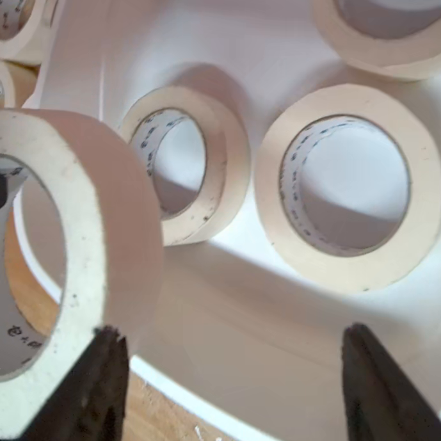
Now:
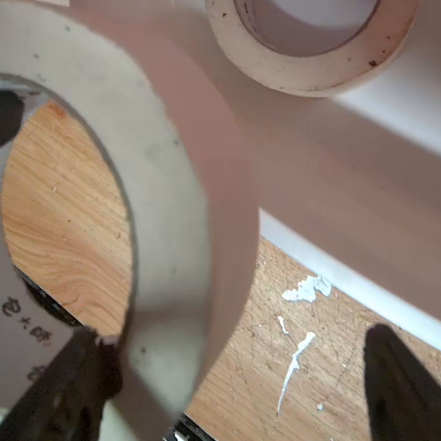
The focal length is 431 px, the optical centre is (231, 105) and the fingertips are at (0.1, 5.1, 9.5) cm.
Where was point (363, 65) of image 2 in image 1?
[200, 220]
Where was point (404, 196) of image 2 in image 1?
[256, 310]
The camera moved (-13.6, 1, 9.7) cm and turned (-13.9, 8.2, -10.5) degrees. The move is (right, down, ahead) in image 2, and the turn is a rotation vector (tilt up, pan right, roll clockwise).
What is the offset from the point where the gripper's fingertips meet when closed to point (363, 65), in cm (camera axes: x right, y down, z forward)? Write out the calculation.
Same point in image 1: (200, 220)
Lens distortion: small
Corrected for the turn = (200, 220) rotated by (13.9, -8.2, 10.5) degrees = (128, 102)
Disparity in x = 128 − 363 = -235 px
Pixels from centre = 128 − 231 = -103 px
Depth = (focal length × move right − pixels from centre × move ahead) ÷ disparity = (431 × (-13.6) − (-103) × 9.7) ÷ (-235) = (-5861.6 − (-999.1)) ÷ (-235) = -4862.5 ÷ (-235) = 20.7 cm
Right of the camera = (x − centre x) × depth ÷ focal length = (363 − 231) × 20.7 ÷ 431 = 6.3 cm
Down from the camera = (y − centre y) × depth ÷ focal length = (65 − 105) × 20.7 ÷ 431 = -1.9 cm
From the fingertips = (right, down, depth) − fingertips = (6.3, -1.9, 20.7) − (0.1, 5.1, 9.5) = (6.2, -7.0, 11.2) cm
If I closed now, would that point be between the fingertips? no
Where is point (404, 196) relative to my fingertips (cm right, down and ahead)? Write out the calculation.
Same point in image 1: (256, 310)
Lens distortion: small
Corrected for the turn = (256, 310) rotated by (13.9, -8.2, 10.5) degrees = (169, 190)
Disparity in x = 169 − 404 = -235 px
Pixels from centre = 169 − 231 = -62 px
Depth = (focal length × move right − pixels from centre × move ahead) ÷ disparity = (431 × (-13.6) − (-62) × 9.7) ÷ (-235) = (-5861.6 − (-601.4)) ÷ (-235) = -5260.2 ÷ (-235) = 22.4 cm
Right of the camera ≈ 9.0 cm
Down from the camera ≈ 4.4 cm
From the fingertips = (right, down, depth) − fingertips = (9.0, 4.4, 22.4) − (0.1, 5.1, 9.5) = (8.9, -0.7, 12.9) cm
If I closed now, would that point be between the fingertips? no
